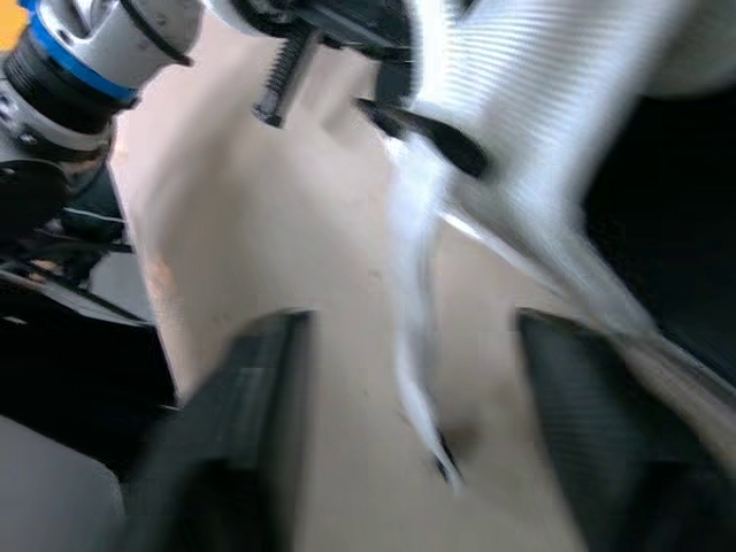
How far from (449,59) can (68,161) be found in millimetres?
286

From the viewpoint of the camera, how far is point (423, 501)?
0.127 meters

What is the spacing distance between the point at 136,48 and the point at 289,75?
3.77 inches

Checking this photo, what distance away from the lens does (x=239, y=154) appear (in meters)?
0.278

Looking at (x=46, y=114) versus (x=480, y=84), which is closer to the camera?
(x=480, y=84)

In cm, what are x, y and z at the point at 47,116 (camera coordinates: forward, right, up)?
(25.4, -18.2, 9.1)

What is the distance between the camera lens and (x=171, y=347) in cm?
25.4

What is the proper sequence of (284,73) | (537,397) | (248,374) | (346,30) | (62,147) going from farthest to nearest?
(62,147) → (284,73) → (346,30) → (537,397) → (248,374)

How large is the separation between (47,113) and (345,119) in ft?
0.570

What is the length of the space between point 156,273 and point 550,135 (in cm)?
28.1

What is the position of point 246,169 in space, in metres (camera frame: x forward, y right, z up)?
(0.266, -0.072, 0.064)

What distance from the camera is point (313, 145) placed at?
23.3cm

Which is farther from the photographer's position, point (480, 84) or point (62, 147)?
point (62, 147)

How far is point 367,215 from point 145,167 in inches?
10.54

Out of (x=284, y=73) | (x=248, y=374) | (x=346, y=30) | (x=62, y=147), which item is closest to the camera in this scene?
(x=248, y=374)

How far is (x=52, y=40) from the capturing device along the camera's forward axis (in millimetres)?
233

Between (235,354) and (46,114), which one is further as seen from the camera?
(46,114)

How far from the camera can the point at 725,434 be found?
0.289 ft

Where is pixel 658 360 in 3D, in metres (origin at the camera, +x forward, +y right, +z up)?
(0.097, 0.063, -0.018)

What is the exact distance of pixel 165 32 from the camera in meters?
0.235

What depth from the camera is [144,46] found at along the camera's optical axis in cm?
23.6

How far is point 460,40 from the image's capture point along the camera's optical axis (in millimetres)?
82

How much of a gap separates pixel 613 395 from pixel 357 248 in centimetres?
13.1
